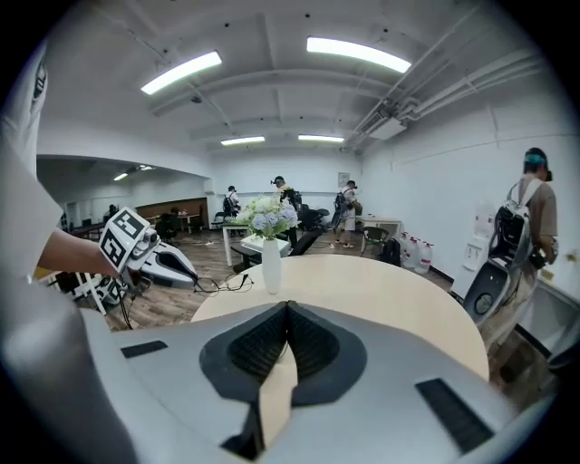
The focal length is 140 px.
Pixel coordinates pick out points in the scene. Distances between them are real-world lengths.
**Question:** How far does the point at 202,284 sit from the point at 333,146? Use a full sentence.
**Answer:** The Euclidean distance from the point at 333,146 to the point at 202,284 measures 5088mm.

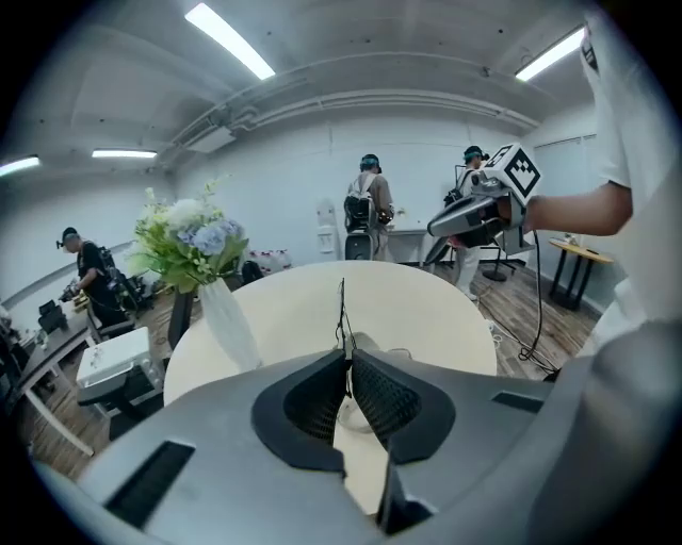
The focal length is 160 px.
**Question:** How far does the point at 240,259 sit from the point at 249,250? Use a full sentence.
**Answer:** The Euclidean distance from the point at 249,250 to the point at 240,259 measures 327mm.

